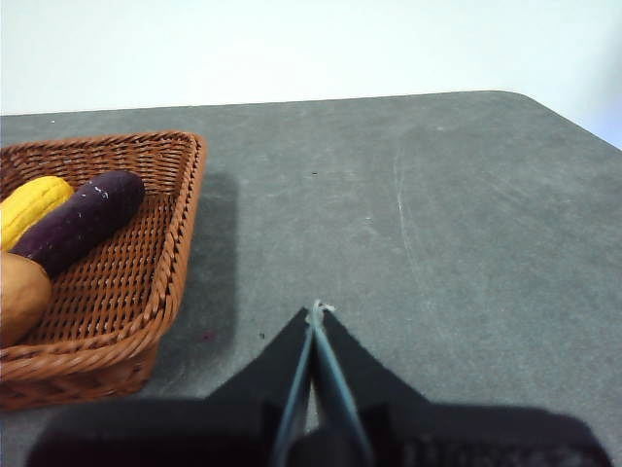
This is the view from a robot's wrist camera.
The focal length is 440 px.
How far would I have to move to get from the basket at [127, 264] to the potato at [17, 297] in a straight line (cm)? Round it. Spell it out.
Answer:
ten centimetres
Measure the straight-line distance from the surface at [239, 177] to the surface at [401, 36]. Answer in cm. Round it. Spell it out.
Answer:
thirty-seven centimetres
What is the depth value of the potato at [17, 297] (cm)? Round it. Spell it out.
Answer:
twenty-four centimetres
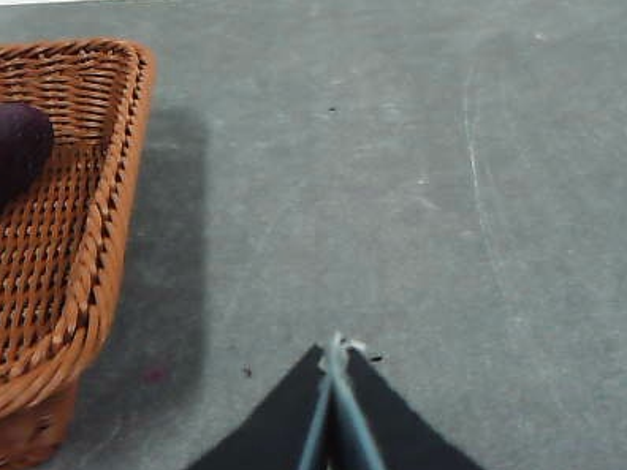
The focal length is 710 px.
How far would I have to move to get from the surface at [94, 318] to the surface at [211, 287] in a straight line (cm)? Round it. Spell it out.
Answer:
eleven centimetres
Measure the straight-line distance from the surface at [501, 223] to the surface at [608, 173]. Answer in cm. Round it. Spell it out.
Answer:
nine centimetres
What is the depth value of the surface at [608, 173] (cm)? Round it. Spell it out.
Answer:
forty centimetres
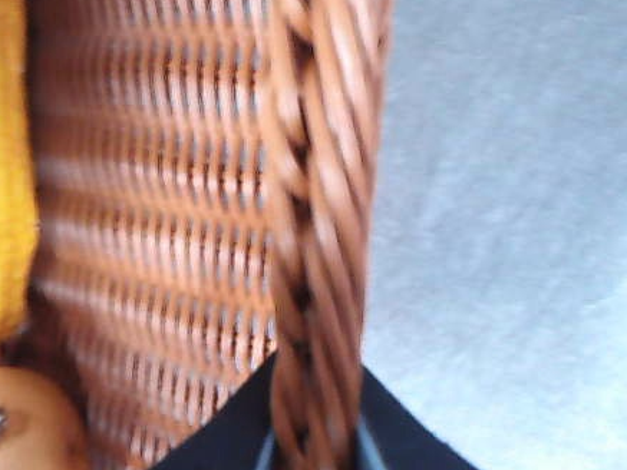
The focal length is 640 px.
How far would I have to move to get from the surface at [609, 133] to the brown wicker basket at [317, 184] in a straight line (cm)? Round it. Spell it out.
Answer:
twenty-one centimetres
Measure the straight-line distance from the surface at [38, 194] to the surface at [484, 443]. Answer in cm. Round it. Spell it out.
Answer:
twenty-one centimetres
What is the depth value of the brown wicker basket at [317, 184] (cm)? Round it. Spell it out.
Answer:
nine centimetres
